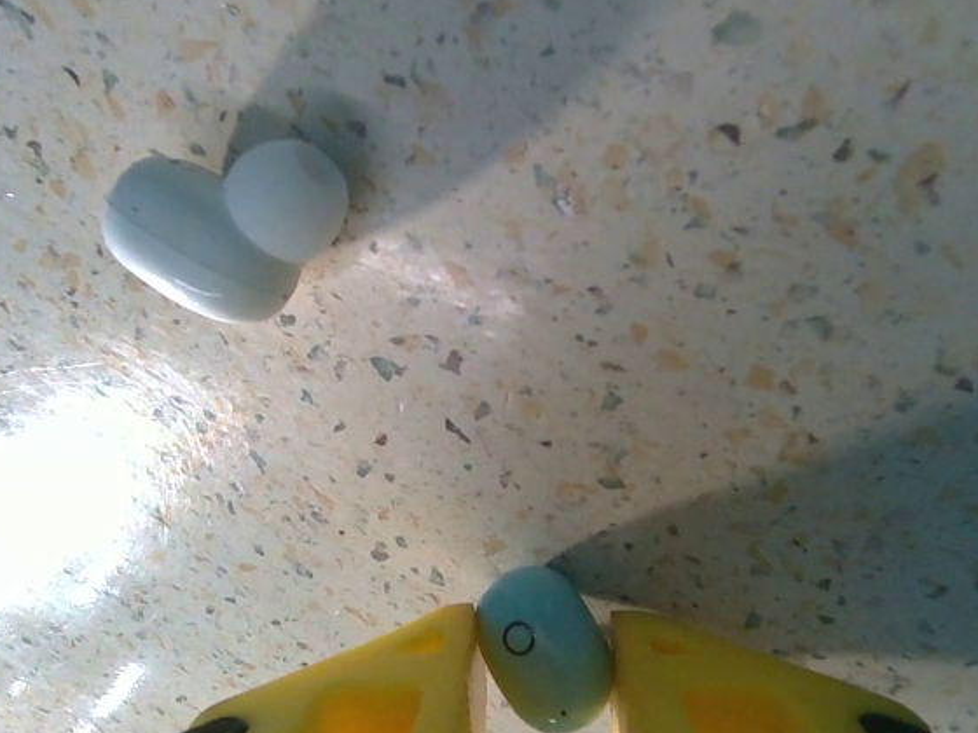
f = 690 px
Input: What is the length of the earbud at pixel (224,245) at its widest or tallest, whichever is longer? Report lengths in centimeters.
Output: 2.5
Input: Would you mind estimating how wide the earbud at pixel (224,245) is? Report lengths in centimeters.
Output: 1.5
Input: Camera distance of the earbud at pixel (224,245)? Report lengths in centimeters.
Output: 6.9
